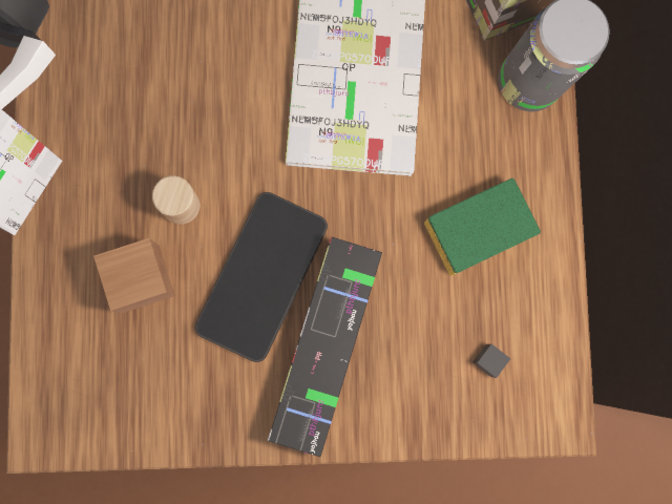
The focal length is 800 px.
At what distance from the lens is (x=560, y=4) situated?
0.680m

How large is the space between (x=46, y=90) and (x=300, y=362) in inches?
14.48

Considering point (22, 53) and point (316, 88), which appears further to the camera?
point (316, 88)

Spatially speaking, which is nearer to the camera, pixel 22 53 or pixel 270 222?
pixel 22 53

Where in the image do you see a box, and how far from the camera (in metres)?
(324, 347), 0.737 metres

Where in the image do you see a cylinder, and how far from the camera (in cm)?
[175,200], 73.0 cm

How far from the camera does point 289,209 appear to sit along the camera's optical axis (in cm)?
78.0

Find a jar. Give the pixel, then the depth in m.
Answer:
[553,54], 0.676 m

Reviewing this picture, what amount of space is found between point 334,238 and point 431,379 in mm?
167

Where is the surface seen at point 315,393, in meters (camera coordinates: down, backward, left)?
(0.129, -0.732, 0.019)

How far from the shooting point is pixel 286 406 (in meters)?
0.729

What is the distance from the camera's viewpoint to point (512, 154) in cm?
80.6

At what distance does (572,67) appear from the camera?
68.5cm

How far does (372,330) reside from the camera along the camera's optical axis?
30.65 inches

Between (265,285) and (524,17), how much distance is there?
14.49 inches

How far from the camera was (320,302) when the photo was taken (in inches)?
29.19

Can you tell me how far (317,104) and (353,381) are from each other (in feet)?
0.894

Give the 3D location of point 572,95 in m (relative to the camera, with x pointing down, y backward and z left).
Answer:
(-0.160, -0.816, -0.241)

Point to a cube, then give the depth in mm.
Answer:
(491, 360), 758 mm

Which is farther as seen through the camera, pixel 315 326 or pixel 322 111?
pixel 322 111

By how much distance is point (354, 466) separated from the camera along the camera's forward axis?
155.9 cm
